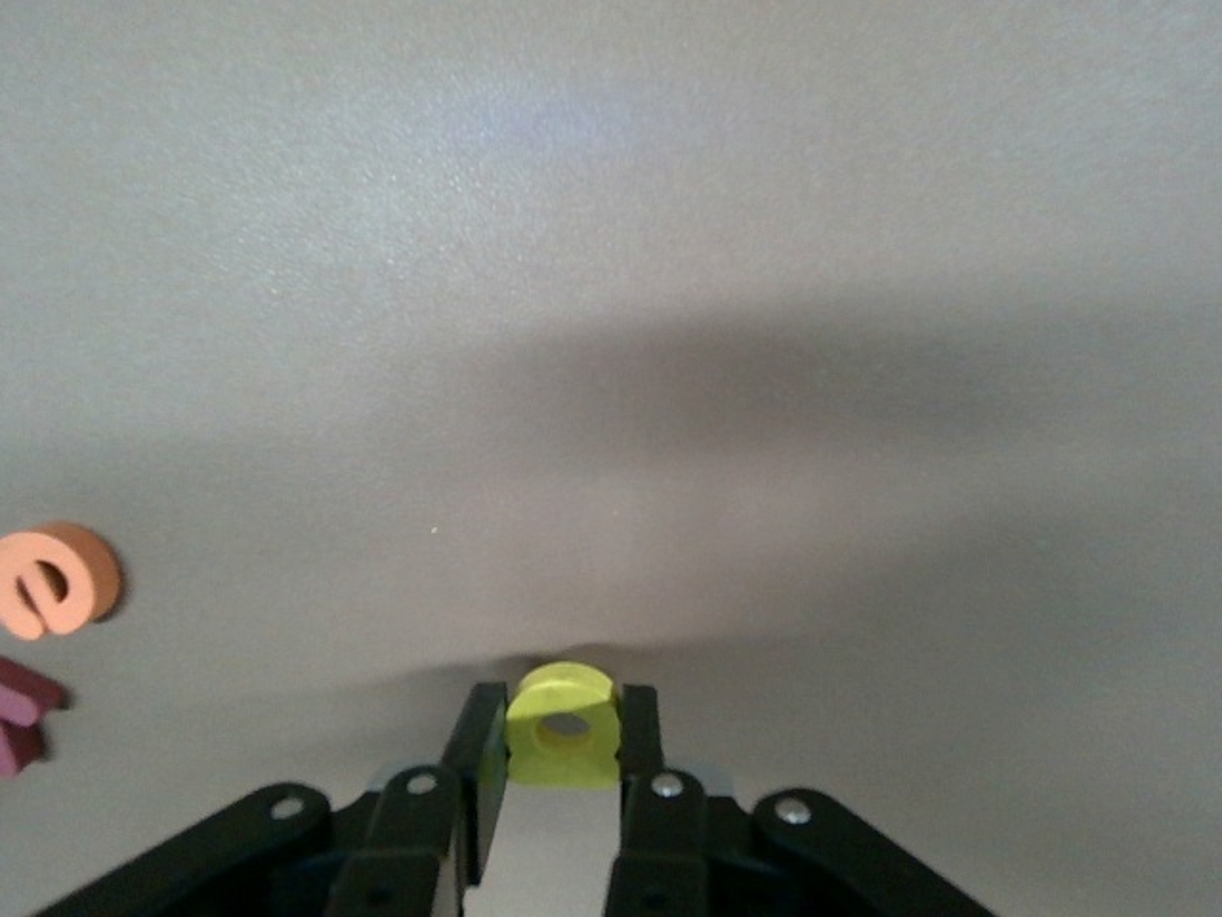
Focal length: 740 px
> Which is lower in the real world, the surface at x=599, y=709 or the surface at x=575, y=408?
The surface at x=575, y=408
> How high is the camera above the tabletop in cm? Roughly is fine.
Approximately 16 cm
